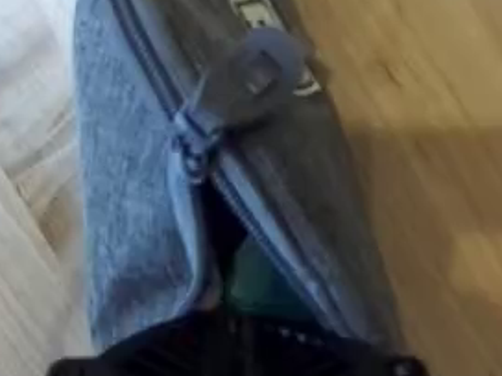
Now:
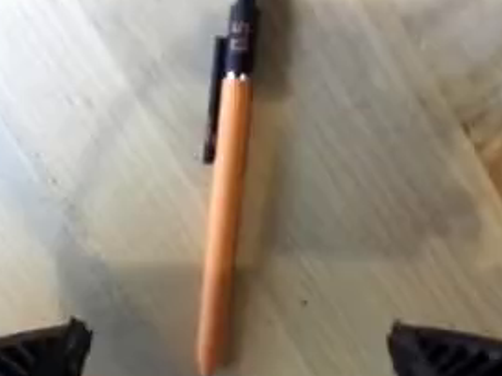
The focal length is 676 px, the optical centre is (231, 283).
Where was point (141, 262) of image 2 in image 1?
out of view
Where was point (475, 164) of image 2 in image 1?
[28, 219]
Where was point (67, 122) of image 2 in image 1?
out of view
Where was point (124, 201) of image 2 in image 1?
out of view
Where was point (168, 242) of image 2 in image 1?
out of view
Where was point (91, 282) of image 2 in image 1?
out of view
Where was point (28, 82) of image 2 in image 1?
out of view
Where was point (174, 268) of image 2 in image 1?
out of view
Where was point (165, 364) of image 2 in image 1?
out of view
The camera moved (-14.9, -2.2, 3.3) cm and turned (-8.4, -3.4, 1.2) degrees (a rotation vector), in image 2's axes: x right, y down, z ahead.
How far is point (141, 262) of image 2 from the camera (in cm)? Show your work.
Match in image 1: out of view, so can't triangulate
Depth ≈ 25.8 cm
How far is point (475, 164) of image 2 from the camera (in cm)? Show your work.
Match in image 1: (28, 219)
Lens distortion: small
With the camera's turn undone = (28, 219) rotated by (8.4, 3.4, -1.2) degrees = (64, 123)
Parallax in x = 64 − 475 = -411 px
Pixels from centre = 64 − 231 = -167 px
Depth = (focal length × move right − pixels from centre × move ahead) / parallax = (676 × (-14.9) − (-167) × 3.3) / (-411) = (-10072.4 − (-551.1)) / (-411) = -9521.3 / (-411) = 23.2 cm
